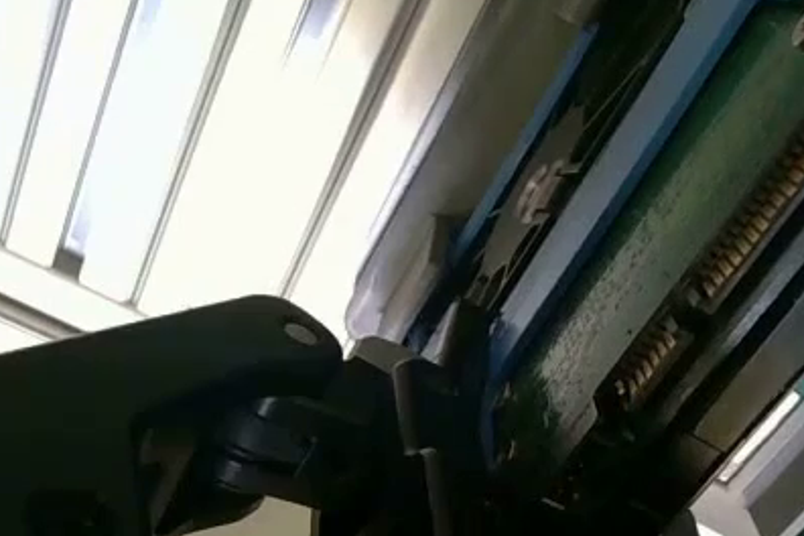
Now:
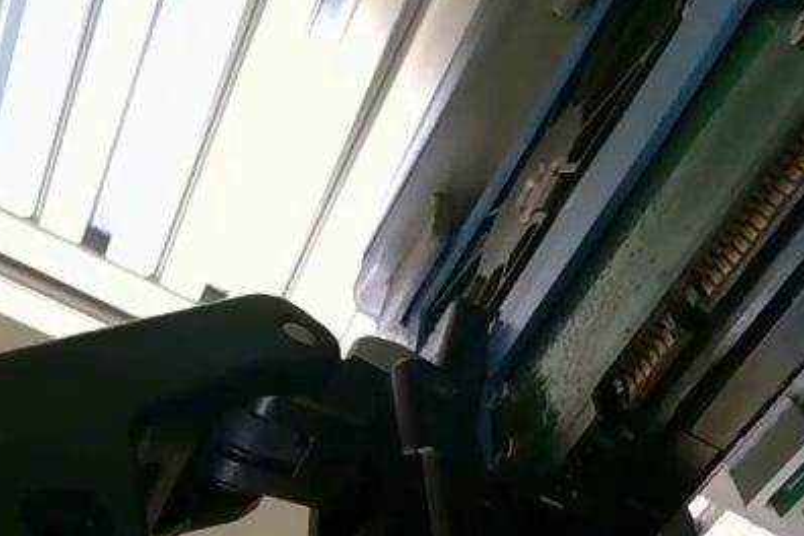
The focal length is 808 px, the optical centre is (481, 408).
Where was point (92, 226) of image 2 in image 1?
[63, 248]
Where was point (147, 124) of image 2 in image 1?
[120, 139]
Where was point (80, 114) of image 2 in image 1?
[48, 128]
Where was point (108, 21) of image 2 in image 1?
[76, 27]
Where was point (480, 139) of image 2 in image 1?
[482, 155]
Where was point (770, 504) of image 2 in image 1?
out of view
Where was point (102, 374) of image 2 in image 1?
on the gripper
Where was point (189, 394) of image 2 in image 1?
on the gripper
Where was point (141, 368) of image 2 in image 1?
on the gripper
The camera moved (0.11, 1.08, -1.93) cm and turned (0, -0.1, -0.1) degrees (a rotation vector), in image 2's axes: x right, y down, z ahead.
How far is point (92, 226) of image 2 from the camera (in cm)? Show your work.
In image 1: (63, 248)
Lens distortion: small
Corrected for the turn = (63, 248) rotated by (0, 0.1, 0.1) degrees = (65, 247)
Disparity in x = 65 - 92 = -27 px
Pixels from centre = 65 - 481 = -416 px
Depth = (focal length * move right - pixels from centre * move ahead) / disparity = (808 * 0.11 - (-416) * (-1.93)) / (-27) = (88.88 - 802.88) / (-27) = -714 / (-27) = 26.4 cm
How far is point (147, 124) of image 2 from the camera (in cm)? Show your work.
In image 1: (120, 139)
Lens distortion: small
Corrected for the turn = (120, 139) rotated by (0, 0.1, 0.1) degrees = (122, 139)
Disparity in x = 122 - 147 = -25 px
Pixels from centre = 122 - 481 = -359 px
Depth = (focal length * move right - pixels from centre * move ahead) / disparity = (808 * 0.11 - (-359) * (-1.93)) / (-25) = (88.88 - 692.87) / (-25) = -603.99 / (-25) = 24.2 cm
